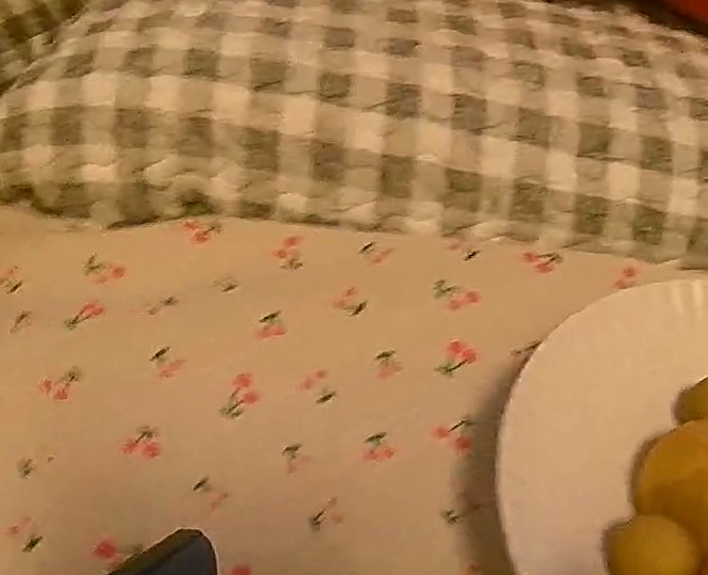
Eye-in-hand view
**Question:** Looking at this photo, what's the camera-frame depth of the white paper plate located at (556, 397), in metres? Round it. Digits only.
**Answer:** 0.25

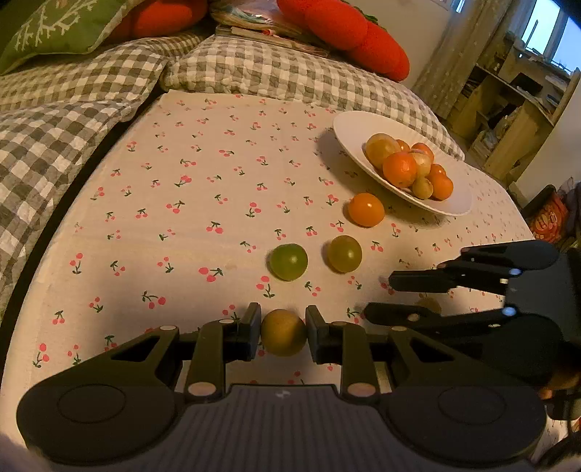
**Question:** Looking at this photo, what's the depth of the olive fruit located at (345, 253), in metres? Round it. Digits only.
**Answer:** 0.21

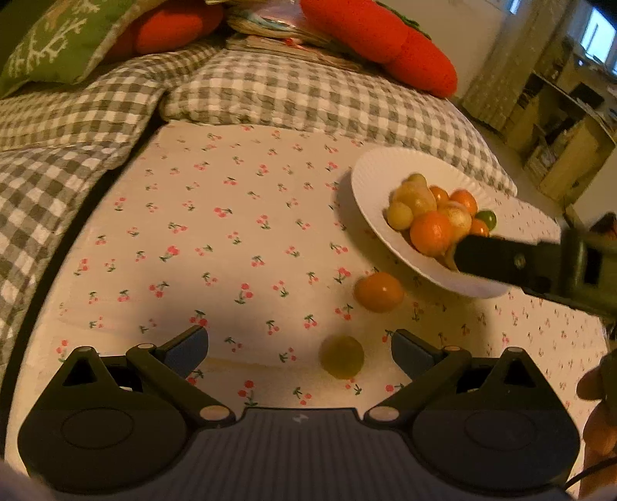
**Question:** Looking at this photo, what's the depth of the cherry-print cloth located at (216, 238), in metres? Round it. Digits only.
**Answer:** 0.24

